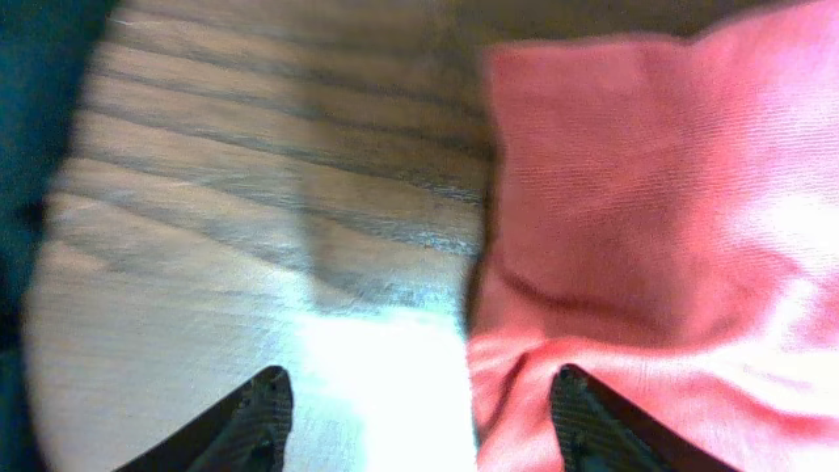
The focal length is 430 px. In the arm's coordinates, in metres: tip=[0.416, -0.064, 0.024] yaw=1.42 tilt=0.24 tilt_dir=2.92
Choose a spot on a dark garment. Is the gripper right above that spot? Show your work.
Dark garment: at (50, 28)
Going straight down, the gripper lands at: (418, 322)
Gap right in the image ≈ -0.090 m
Gap up in the image ≈ 0.080 m
Image right, in the arm's axes = (cos(yaw), sin(yaw)) = (cos(1.42), sin(1.42)) = (0.150, 0.989)
Image up, in the arm's axes = (-sin(yaw), cos(yaw)) = (-0.989, 0.150)
Move = gap right × image right + gap up × image up = -0.090 × (0.150, 0.989) + 0.080 × (-0.989, 0.150) = (-0.093, -0.077) m
Goal = tip + move = (0.416, -0.064) + (-0.093, -0.077) = (0.323, -0.141) m
Distance to move = √((-0.093)² + (-0.077)²) = 0.121 m
Lined up (within 0.02 m)? 0.121 ≥ 0.02, so no
